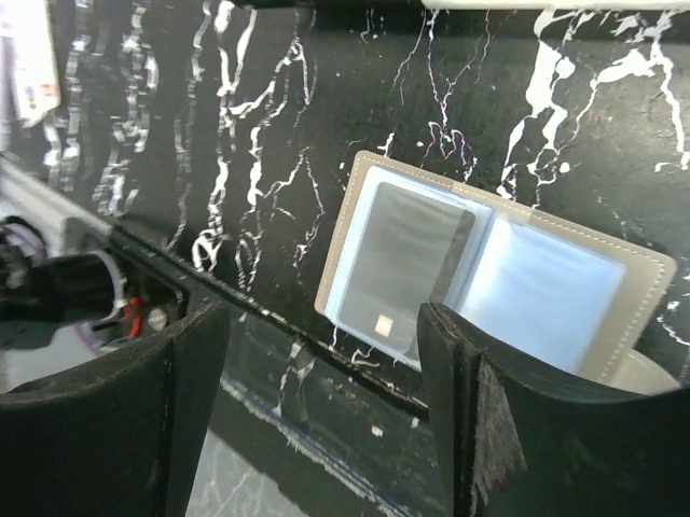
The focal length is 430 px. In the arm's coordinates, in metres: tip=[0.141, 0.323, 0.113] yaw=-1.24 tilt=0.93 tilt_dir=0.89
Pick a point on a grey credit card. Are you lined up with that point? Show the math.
Grey credit card: at (415, 236)
Going straight down, the gripper lands at: (423, 277)
Offset right in the picture ≈ -0.006 m
Offset up in the picture ≈ 0.021 m
Picture right, in the arm's axes = (cos(yaw), sin(yaw)) = (cos(-1.24), sin(-1.24)) = (0.325, -0.946)
Picture up, in the arm's axes = (-sin(yaw), cos(yaw)) = (0.946, 0.325)
Move = offset right × picture right + offset up × picture up = -0.006 × (0.325, -0.946) + 0.021 × (0.946, 0.325) = (0.018, 0.013) m
Goal = tip + move = (0.141, 0.323) + (0.018, 0.013) = (0.159, 0.336) m
Distance to move = √(0.018² + 0.013²) = 0.022 m
Lined up (within 0.02 m)? 0.022 ≥ 0.02, so no
